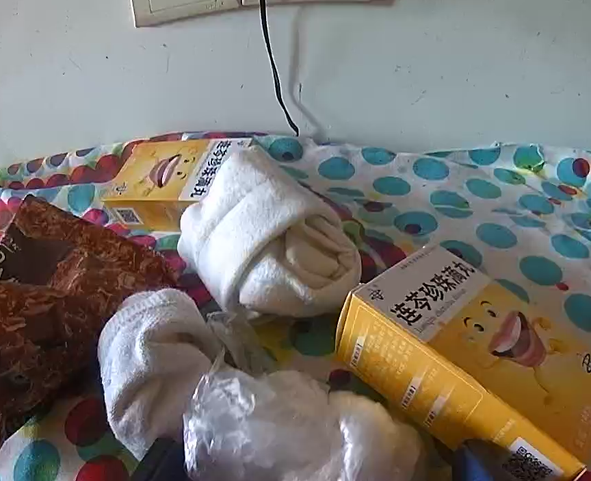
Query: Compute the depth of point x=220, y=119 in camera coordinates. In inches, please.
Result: 12.7
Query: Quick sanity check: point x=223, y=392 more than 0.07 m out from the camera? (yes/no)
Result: yes
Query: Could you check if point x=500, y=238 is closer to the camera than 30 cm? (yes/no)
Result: yes
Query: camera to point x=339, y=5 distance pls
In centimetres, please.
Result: 25.5
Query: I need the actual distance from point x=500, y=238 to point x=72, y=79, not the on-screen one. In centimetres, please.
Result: 35.3
